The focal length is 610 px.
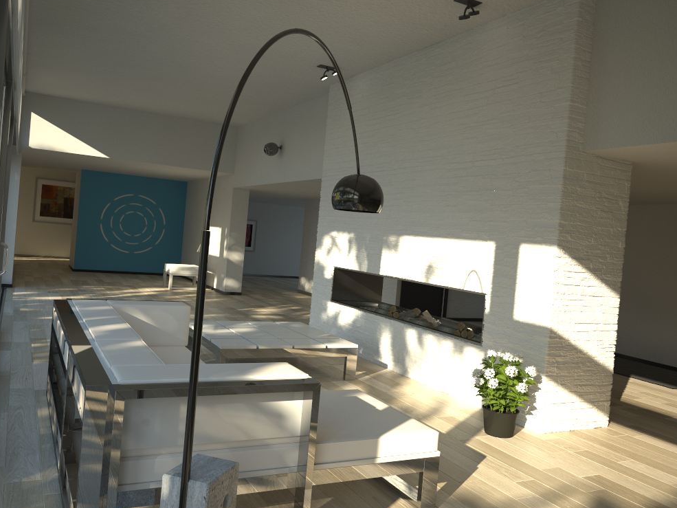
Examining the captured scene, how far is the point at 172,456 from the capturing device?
225cm

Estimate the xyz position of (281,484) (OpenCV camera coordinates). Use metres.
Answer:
(-0.23, 0.92, 2.45)

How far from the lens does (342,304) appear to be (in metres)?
6.78

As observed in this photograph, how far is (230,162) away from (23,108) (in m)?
3.40

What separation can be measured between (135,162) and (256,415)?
29.3 feet

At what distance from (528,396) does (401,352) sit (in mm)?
1593

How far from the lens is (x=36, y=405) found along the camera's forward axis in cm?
384

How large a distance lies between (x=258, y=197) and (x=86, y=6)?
840 centimetres

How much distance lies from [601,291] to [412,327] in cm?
174

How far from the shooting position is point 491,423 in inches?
159

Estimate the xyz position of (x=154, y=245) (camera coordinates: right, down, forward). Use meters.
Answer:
(-4.18, -0.20, 13.79)

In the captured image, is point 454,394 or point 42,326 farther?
point 42,326

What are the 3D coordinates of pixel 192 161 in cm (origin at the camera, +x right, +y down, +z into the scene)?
(-257, -161, 1064)

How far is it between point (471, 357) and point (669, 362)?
12.2 feet

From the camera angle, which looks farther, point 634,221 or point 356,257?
point 634,221

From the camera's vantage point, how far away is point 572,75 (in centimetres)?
412

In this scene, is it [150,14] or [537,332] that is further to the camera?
[150,14]

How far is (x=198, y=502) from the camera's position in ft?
5.81

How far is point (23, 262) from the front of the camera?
14.3 metres

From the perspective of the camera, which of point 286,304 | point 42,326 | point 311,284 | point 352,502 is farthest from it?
point 311,284

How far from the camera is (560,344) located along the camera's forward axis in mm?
4227

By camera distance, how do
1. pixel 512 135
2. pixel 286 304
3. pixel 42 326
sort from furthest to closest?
1. pixel 286 304
2. pixel 42 326
3. pixel 512 135

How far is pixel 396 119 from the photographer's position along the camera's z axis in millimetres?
6017
